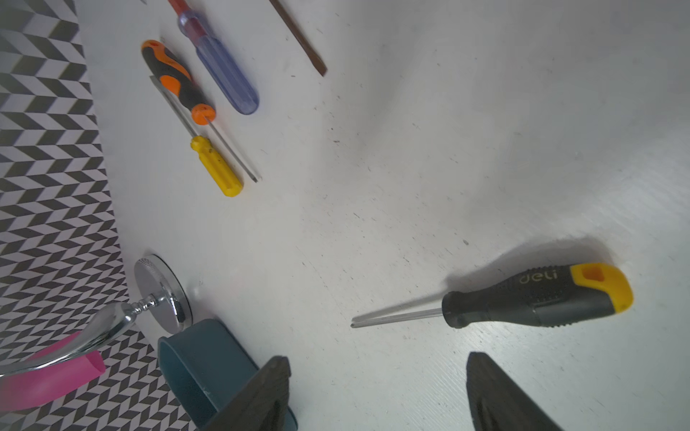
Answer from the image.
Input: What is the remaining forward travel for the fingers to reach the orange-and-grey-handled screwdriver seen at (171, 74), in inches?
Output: 7.2 in
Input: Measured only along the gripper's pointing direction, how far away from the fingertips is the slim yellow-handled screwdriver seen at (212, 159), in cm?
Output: 17.3 cm
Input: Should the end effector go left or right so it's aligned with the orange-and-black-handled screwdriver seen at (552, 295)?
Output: Right
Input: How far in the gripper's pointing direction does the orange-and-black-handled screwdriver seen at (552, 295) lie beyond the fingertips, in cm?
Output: 2.9 cm
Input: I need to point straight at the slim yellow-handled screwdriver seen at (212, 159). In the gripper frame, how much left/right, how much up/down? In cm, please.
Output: 15.2 cm to the left / 3.7 cm up
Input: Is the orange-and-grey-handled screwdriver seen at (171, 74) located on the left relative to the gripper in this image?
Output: Yes
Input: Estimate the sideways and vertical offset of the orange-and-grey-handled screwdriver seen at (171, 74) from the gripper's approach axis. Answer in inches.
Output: 6.9 in to the left / 4.1 in up
